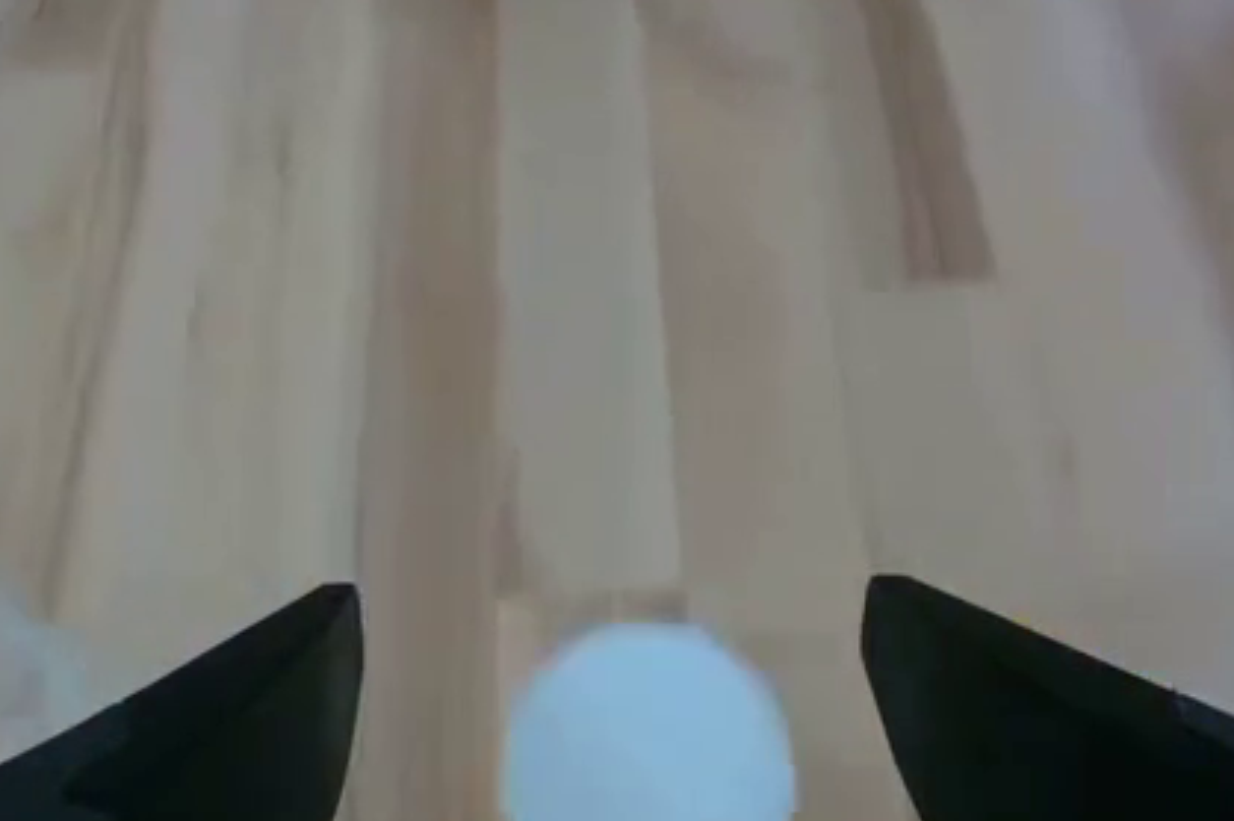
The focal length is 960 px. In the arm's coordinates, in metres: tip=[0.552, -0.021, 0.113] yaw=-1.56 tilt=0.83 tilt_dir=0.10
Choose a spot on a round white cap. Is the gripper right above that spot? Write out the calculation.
Round white cap: at (650, 772)
Where the gripper would land: (615, 711)
Error right in the image: about 0.005 m
Error up in the image: about -0.009 m
Image right, in the arm's axes = (cos(yaw), sin(yaw)) = (cos(-1.56), sin(-1.56)) = (0.011, -1.000)
Image up, in the arm's axes = (-sin(yaw), cos(yaw)) = (1.000, 0.011)
Move = error right * image right + error up * image up = 0.005 * (0.011, -1.000) + (-0.009) * (1.000, 0.011) = (-0.009, -0.005) m
Target = tip + move = (0.552, -0.021) + (-0.009, -0.005) = (0.543, -0.026) m
Length of the move = sqrt((-0.009)^2 + (-0.005)^2) = 0.010 m
Lined up (within 0.02 m)? 0.010 < 0.02, so yes
